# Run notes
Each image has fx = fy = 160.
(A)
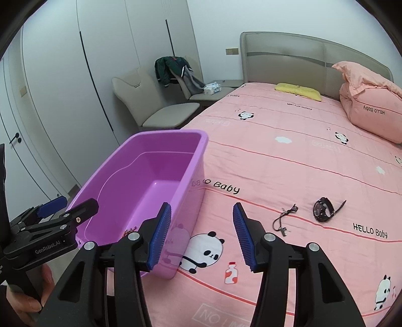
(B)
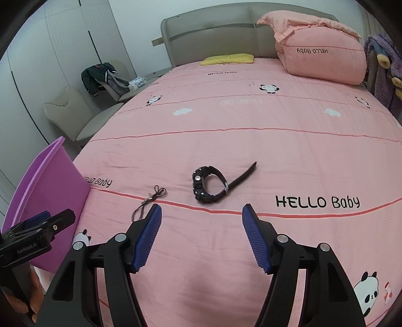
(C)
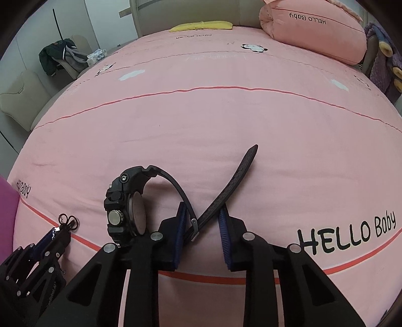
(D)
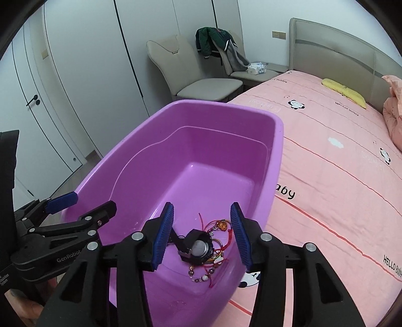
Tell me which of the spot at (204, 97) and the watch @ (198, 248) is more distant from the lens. The spot at (204, 97) is deeper.
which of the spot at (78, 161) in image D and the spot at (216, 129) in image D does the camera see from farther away The spot at (78, 161) in image D, it's more distant.
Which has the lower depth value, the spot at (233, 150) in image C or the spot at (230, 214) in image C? The spot at (230, 214) in image C is nearer.
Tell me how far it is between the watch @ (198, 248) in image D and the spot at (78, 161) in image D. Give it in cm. Roughly 174.7 cm in a straight line.
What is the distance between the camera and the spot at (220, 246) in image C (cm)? About 10.4 cm.
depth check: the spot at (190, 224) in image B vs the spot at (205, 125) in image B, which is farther The spot at (205, 125) in image B, it's more distant.
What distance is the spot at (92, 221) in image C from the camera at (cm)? 12.1 cm from the camera.
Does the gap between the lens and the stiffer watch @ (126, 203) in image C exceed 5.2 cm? Yes.
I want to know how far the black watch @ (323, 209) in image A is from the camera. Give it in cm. Around 30.7 cm.
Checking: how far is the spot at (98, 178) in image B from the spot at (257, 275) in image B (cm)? They're about 47.8 cm apart.
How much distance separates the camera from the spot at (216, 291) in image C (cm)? Depth: 8.5 cm.
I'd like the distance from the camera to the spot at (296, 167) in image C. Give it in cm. That's 13.1 cm.
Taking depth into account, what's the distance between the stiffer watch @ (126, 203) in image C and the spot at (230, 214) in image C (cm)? Roughly 7.7 cm in a straight line.
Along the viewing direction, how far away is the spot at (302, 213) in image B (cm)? Somewhere near 21.7 cm.
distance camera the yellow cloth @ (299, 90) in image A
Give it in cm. Close to 108.5 cm.
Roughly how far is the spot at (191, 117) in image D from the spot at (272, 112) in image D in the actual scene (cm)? It's about 43.4 cm.
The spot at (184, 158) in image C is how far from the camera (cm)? It's roughly 15.0 cm from the lens.
